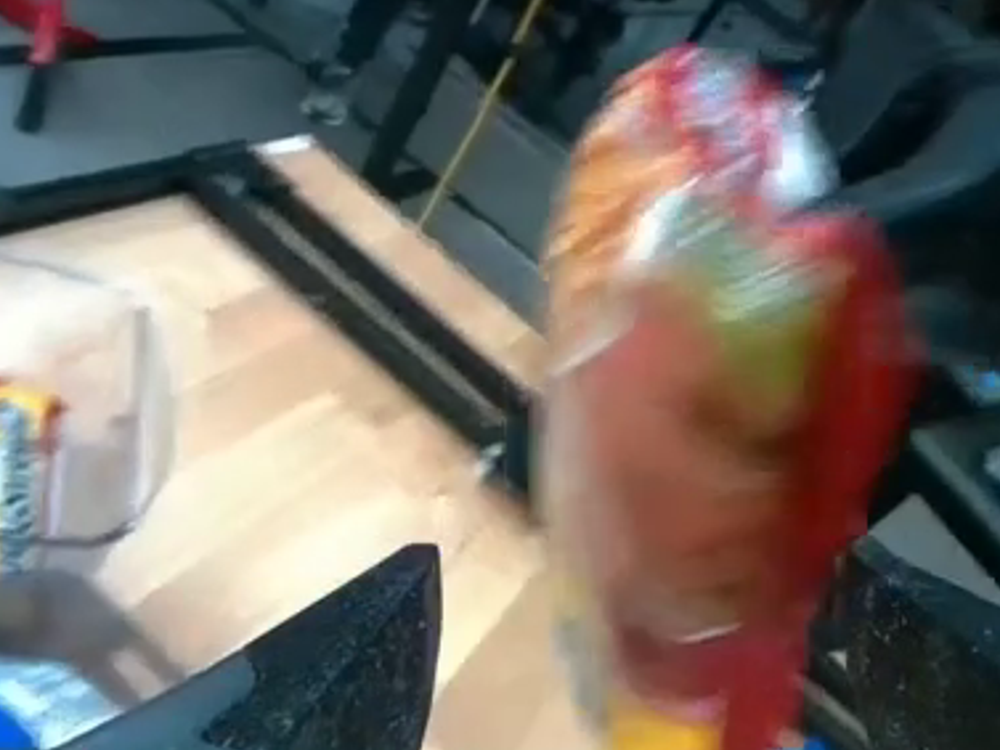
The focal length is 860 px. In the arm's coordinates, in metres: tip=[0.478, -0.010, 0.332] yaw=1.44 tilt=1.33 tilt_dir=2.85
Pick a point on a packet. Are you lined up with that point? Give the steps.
Packet: pixel (722, 393)
Where the gripper would land if lowered straight down: below the image
Gap right in the image ≈ -0.002 m
Gap up in the image ≈ 0.012 m
Image right, in the arm's axes = (cos(yaw), sin(yaw)) = (cos(1.44), sin(1.44)) = (0.130, 0.991)
Image up, in the arm's axes = (-sin(yaw), cos(yaw)) = (-0.991, 0.130)
Move = gap right × image right + gap up × image up = -0.002 × (0.130, 0.991) + 0.012 × (-0.991, 0.130) = (-0.012, 0.000) m
New position = tip + move = (0.478, -0.010) + (-0.012, 0.000) = (0.466, -0.010) m
Length of the move = √((-0.012)² + 0.000²) = 0.012 m
Lined up (within 0.02 m)? 0.012 < 0.02, so yes
